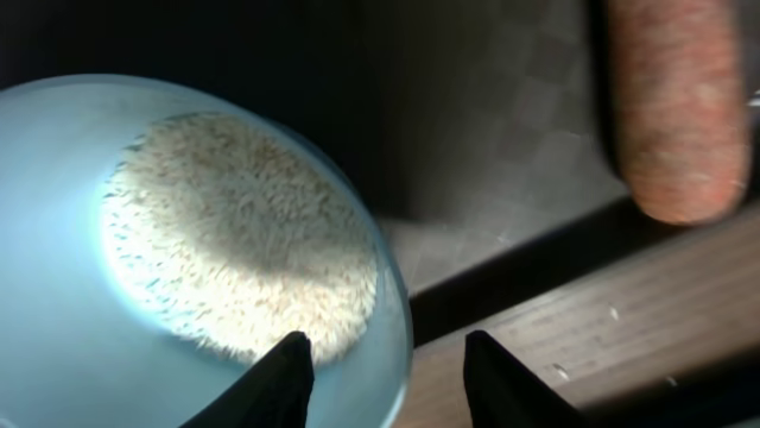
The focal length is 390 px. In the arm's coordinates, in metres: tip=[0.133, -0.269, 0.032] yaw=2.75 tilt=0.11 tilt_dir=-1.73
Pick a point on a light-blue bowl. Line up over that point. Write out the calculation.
Light-blue bowl: at (99, 372)
Going straight down, the gripper lands at: (382, 288)
Error right in the picture ≈ -0.087 m
Error up in the picture ≈ -0.022 m
Picture right, in the arm's axes = (cos(yaw), sin(yaw)) = (cos(2.75), sin(2.75)) = (-0.924, 0.382)
Picture up, in the arm's axes = (-sin(yaw), cos(yaw)) = (-0.382, -0.924)
Move = error right × picture right + error up × picture up = -0.087 × (-0.924, 0.382) + (-0.022) × (-0.382, -0.924) = (0.089, -0.013) m
Goal = tip + move = (0.133, -0.269) + (0.089, -0.013) = (0.222, -0.282) m
Length of the move = √(0.089² + (-0.013)²) = 0.090 m
Lined up to begin with (within 0.02 m)? 0.090 ≥ 0.02, so no
